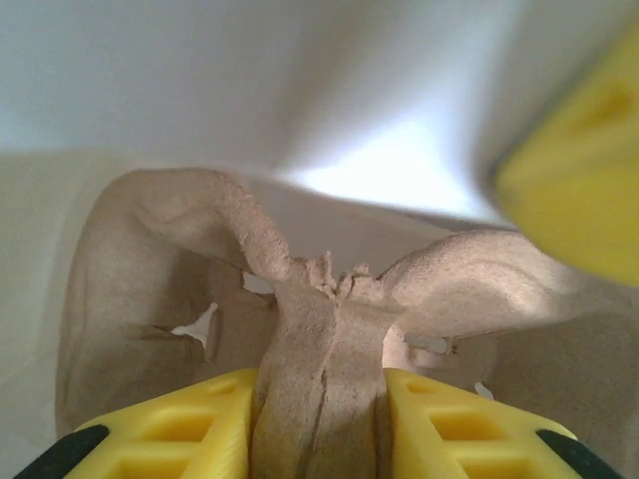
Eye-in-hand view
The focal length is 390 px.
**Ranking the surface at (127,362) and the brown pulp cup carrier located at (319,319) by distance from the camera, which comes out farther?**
the surface at (127,362)

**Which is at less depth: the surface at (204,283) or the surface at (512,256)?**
the surface at (512,256)

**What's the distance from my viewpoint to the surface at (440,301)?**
9.6 cm

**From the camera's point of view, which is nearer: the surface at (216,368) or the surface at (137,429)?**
the surface at (137,429)

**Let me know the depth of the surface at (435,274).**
7.8 cm

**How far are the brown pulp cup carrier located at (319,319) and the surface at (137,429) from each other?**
3.6 cm

